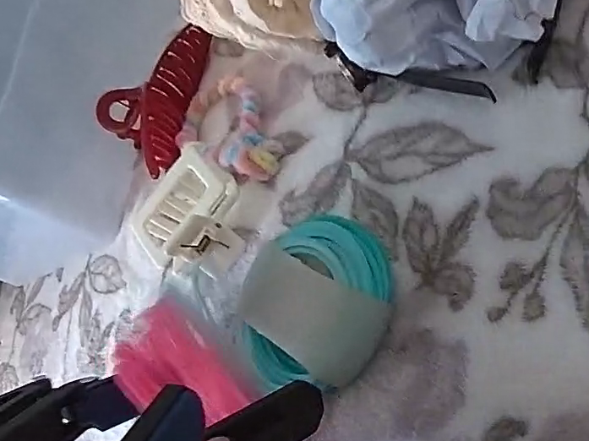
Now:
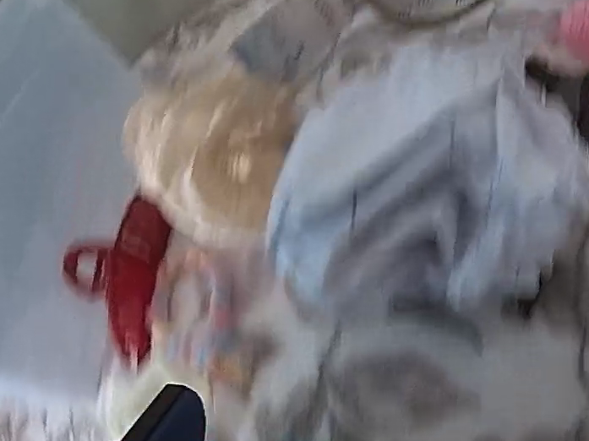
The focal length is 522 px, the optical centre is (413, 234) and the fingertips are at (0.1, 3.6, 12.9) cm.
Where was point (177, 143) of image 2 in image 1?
out of view
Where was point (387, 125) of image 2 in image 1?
out of view
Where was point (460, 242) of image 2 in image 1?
out of view
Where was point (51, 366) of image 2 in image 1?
[75, 207]
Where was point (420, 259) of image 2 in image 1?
[442, 10]
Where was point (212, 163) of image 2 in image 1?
out of view
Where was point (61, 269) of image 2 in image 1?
[93, 116]
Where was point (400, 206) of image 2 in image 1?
out of view
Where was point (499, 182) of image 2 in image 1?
out of view
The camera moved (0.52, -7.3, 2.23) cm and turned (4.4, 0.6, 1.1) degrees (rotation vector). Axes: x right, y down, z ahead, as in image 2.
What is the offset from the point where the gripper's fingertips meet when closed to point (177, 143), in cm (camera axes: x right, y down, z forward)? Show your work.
Same point in image 1: out of view, so can't triangulate
Depth by eye ≈ 20.2 cm
Right of the camera ≈ -10.0 cm
Down from the camera ≈ -3.9 cm
Offset = (right, down, depth) - fingertips = (-10.0, -3.9, 20.2) - (0.1, 3.6, 12.9) = (-10.1, -7.5, 7.3) cm
Between the fingers? no
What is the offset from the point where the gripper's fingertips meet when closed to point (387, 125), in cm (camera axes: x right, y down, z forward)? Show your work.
Same point in image 1: out of view, so can't triangulate
Depth by eye ≈ 12.0 cm
Right of the camera = (x - centre x) × depth / focal length = (387 - 413) × 12.0 / 522 = -0.6 cm
Down from the camera = (y - centre y) × depth / focal length = (125 - 234) × 12.0 / 522 = -2.5 cm
Offset = (right, down, depth) - fingertips = (-0.6, -2.5, 12.0) - (0.1, 3.6, 12.9) = (-0.7, -6.1, -0.9) cm
Between the fingers? no
